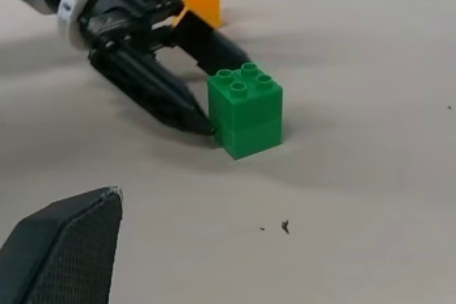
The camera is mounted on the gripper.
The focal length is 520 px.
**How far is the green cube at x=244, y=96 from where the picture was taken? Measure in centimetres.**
about 26.9 cm

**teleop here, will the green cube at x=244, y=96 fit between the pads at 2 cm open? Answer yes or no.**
no

